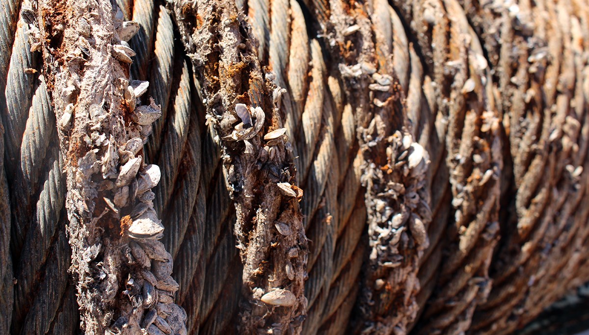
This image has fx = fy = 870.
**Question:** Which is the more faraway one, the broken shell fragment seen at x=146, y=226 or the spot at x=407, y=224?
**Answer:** The spot at x=407, y=224.

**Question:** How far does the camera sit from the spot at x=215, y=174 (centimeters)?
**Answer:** 60.0 cm.

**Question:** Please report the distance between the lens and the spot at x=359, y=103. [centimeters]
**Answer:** 65.2 cm.

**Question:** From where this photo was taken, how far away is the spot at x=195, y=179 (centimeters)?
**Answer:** 58.2 cm.

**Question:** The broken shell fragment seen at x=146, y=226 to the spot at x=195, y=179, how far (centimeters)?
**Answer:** 7.7 cm.

